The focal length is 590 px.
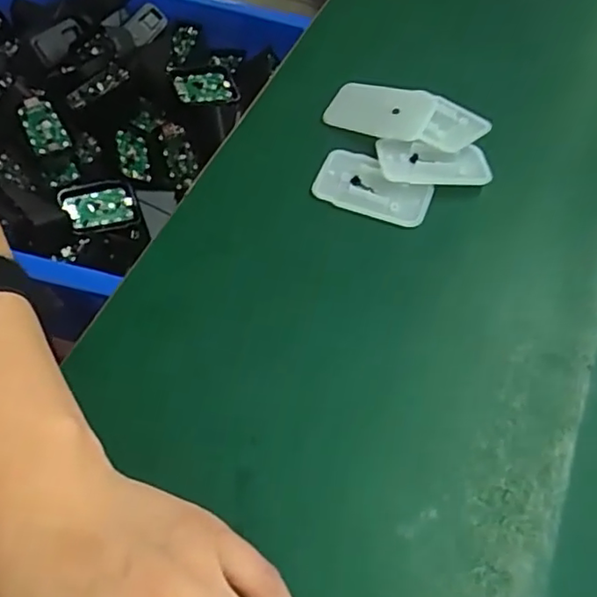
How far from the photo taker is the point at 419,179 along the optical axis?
0.352m

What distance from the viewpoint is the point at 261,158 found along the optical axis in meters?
0.364

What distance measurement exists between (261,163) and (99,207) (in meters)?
0.237

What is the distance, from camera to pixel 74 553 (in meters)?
0.200

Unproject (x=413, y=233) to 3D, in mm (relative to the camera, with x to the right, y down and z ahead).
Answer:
(67, -38, 346)

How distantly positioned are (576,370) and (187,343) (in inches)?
8.39

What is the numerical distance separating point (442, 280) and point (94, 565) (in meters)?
0.228

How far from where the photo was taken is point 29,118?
1.756 feet

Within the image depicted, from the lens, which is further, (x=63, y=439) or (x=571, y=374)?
(x=571, y=374)

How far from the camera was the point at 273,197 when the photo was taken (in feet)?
1.163

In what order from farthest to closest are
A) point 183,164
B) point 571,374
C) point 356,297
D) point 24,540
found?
1. point 183,164
2. point 356,297
3. point 571,374
4. point 24,540

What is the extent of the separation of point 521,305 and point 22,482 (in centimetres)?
25.6

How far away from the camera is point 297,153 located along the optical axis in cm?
36.6

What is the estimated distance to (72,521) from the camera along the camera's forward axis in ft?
0.676

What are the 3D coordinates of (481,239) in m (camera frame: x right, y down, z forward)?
(0.105, -0.034, 0.340)

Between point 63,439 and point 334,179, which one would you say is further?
point 334,179

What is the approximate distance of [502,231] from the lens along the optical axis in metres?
0.339

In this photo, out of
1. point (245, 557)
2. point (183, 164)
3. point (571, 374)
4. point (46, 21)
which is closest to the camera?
point (245, 557)

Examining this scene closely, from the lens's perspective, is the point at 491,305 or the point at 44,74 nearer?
the point at 491,305

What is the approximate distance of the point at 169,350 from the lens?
35.2cm

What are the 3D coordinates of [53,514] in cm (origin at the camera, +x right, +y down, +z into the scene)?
(-8.5, 7.5, 20.6)

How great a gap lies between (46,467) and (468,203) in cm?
26.2

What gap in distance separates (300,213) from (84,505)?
0.205 m
